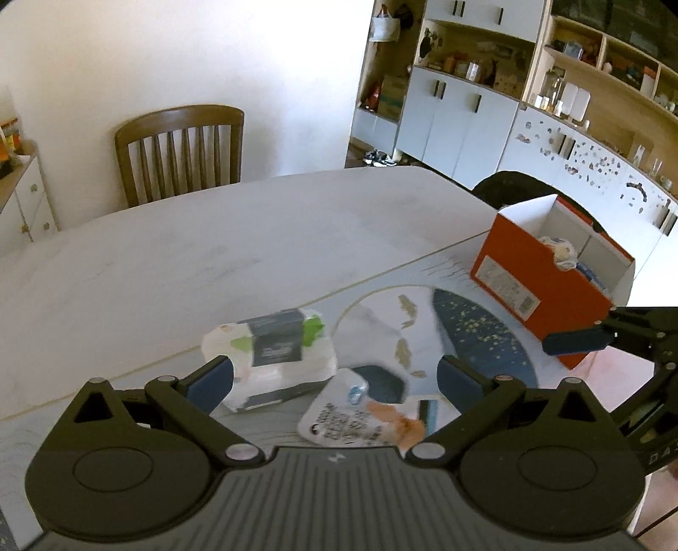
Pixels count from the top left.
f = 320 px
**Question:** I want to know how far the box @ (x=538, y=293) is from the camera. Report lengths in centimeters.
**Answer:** 34 centimeters

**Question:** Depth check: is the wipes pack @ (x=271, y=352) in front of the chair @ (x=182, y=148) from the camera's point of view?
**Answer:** Yes

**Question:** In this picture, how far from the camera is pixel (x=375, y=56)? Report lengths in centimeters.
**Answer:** 251 centimeters

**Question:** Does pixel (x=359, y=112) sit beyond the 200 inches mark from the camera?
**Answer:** No

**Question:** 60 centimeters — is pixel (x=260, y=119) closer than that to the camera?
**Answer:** No

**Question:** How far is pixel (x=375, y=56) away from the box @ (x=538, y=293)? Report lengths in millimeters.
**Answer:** 3113 millimeters

